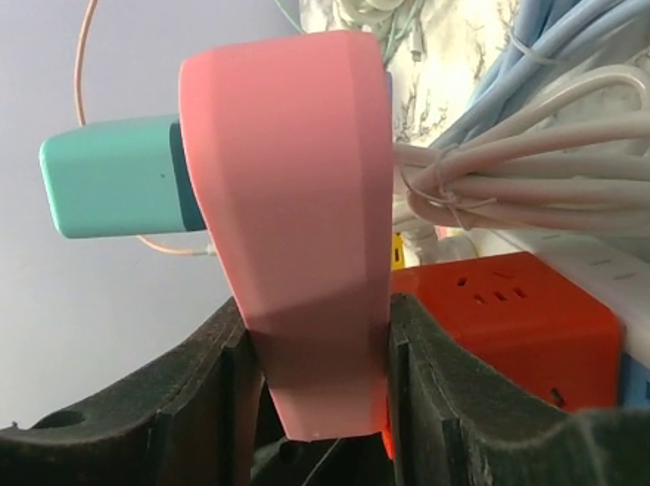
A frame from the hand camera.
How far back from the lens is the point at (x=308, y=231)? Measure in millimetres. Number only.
95
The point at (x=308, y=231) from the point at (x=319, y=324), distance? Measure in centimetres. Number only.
3.1
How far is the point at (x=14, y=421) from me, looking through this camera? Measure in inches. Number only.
30.2
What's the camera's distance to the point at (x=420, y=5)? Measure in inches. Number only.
15.4
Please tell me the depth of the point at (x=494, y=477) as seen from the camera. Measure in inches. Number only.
1.9
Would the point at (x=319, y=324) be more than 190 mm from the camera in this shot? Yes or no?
no
